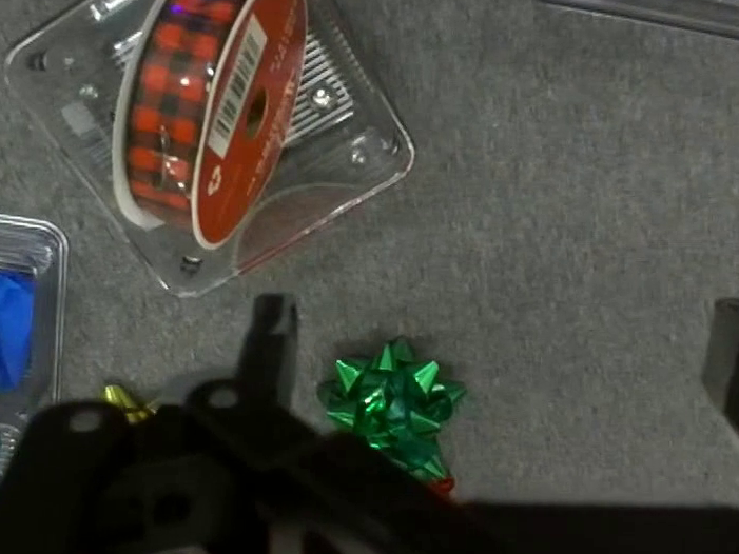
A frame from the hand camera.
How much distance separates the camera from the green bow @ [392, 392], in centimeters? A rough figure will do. 35
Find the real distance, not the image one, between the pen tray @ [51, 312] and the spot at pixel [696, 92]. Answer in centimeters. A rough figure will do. 30
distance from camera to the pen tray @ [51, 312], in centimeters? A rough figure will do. 35
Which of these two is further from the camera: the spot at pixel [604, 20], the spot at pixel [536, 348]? spot at pixel [536, 348]
